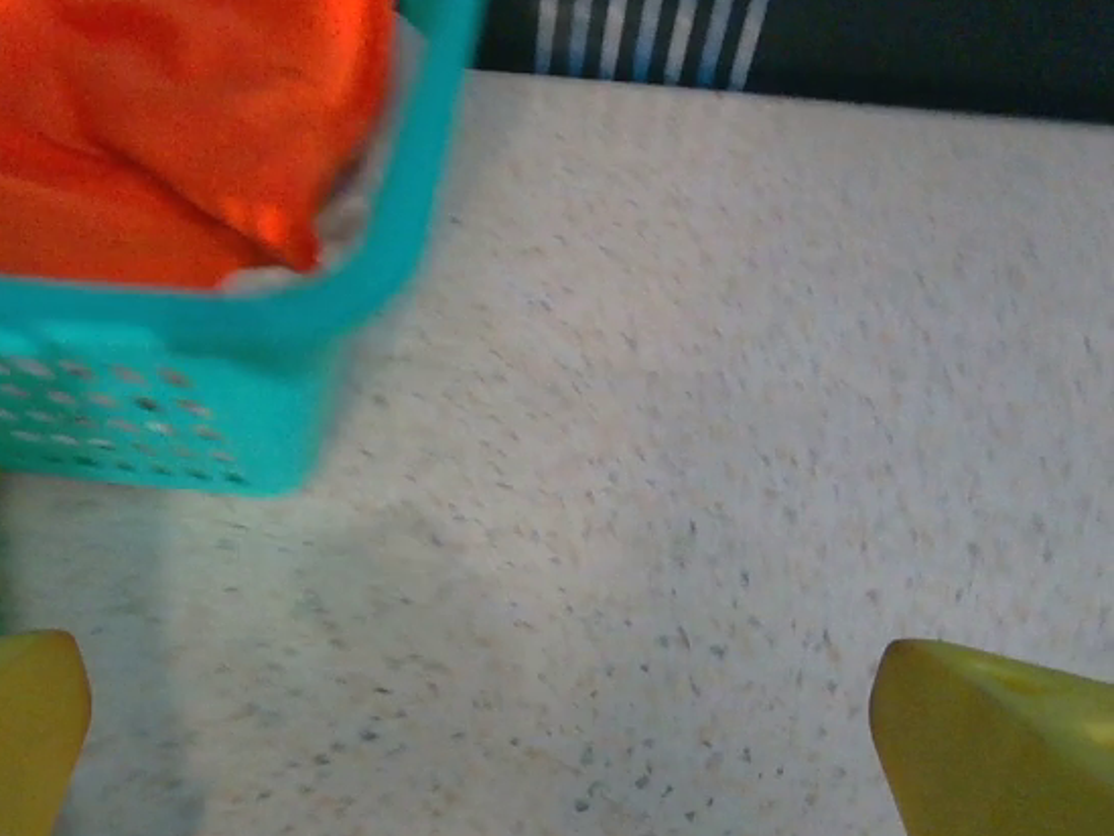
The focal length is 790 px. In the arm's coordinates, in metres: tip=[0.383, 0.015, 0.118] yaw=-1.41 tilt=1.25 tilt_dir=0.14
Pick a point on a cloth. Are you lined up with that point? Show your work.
Cloth: pixel (74, 92)
Going straight down, the gripper lands: below the picture
Gap right in the picture ≈ -0.122 m
Gap up in the picture ≈ 0.188 m
Picture right, in the arm's axes = (cos(yaw), sin(yaw)) = (cos(-1.41), sin(-1.41)) = (0.160, -0.987)
Picture up, in the arm's axes = (-sin(yaw), cos(yaw)) = (0.987, 0.160)
Move = gap right · picture right + gap up · picture up = -0.122 · (0.160, -0.987) + 0.188 · (0.987, 0.160) = (0.166, 0.150) m
Goal = tip + move = (0.383, 0.015) + (0.166, 0.150) = (0.549, 0.165) m
Length of the move = √(0.166² + 0.150²) = 0.224 m
Lined up (within 0.02 m)? 0.224 ≥ 0.02, so no
